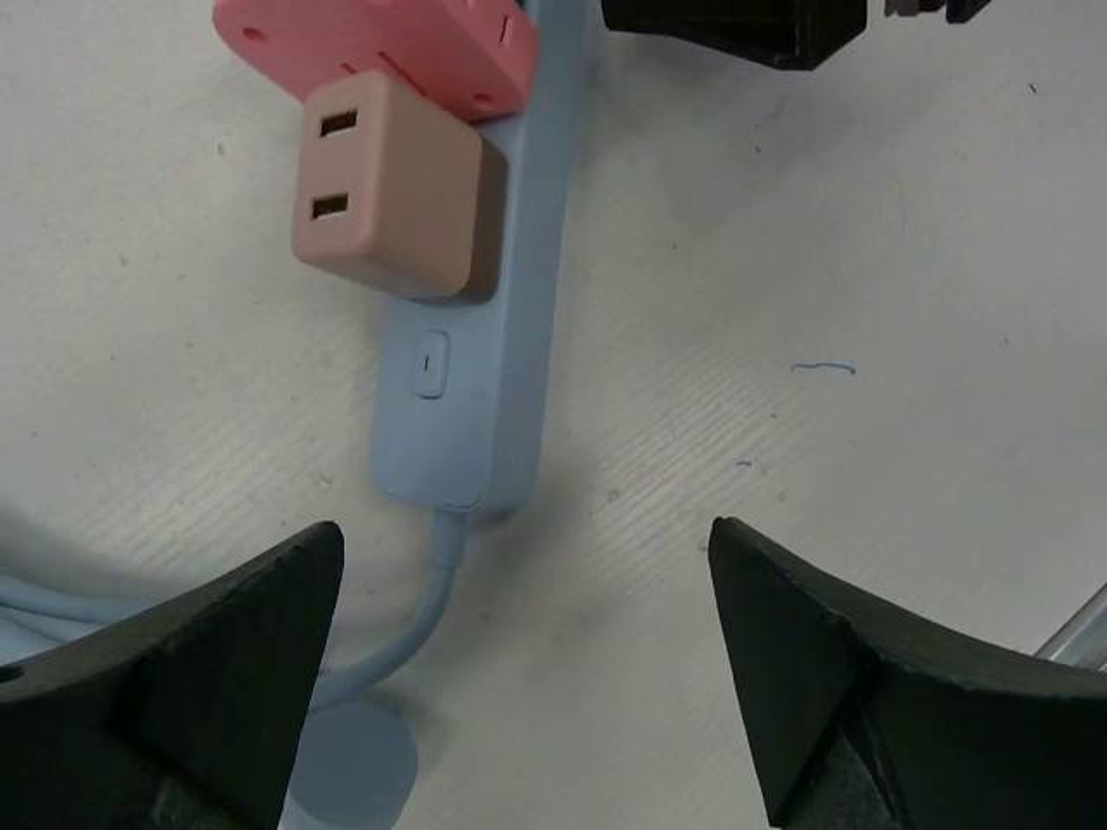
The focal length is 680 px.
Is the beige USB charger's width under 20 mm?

No.

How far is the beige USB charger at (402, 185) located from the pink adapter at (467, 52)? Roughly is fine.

35 mm.

